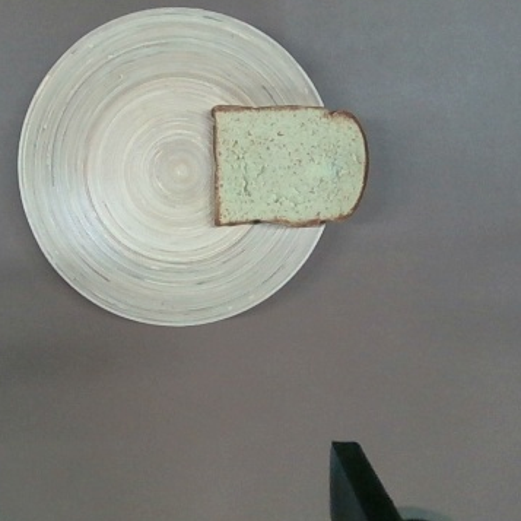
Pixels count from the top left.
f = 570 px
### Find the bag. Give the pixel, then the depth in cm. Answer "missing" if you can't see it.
missing

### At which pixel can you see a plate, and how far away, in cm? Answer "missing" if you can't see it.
(123, 175), 57 cm

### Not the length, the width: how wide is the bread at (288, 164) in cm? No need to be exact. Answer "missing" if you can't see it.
14 cm

